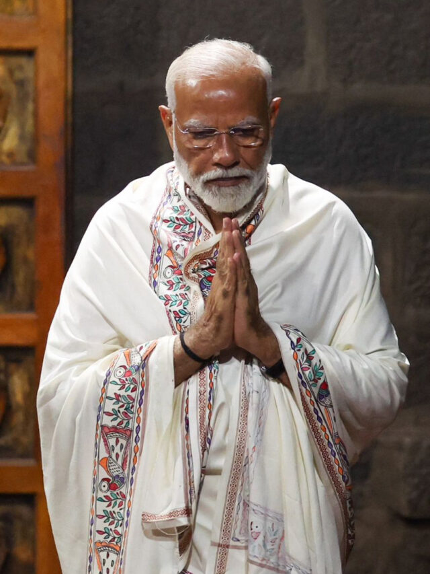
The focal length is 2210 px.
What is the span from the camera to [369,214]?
730 cm

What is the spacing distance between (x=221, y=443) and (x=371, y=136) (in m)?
2.47

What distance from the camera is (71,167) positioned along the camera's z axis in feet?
23.0

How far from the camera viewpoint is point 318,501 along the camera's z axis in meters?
4.93

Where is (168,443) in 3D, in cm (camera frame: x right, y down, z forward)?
(-11, 36, 502)

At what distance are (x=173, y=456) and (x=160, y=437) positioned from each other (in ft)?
0.17

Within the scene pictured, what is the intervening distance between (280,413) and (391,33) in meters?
2.49

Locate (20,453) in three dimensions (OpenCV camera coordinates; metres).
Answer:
(-0.63, 0.54, 7.11)

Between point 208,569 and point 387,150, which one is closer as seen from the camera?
point 208,569

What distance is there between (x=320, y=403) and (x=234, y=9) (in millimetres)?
2479

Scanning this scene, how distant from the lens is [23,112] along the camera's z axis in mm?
6984

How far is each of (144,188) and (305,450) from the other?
3.19 feet

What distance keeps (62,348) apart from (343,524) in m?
0.80

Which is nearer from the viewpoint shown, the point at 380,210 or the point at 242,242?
the point at 242,242

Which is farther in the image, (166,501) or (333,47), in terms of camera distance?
(333,47)

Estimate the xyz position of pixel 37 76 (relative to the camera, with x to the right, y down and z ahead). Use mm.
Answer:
(-554, -656, 6898)

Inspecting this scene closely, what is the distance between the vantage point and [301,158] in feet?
23.8

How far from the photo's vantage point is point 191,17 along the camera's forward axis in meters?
7.20

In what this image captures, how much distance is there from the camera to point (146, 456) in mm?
5023

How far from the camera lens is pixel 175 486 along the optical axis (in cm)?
491

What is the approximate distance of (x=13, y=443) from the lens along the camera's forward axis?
7.10 m
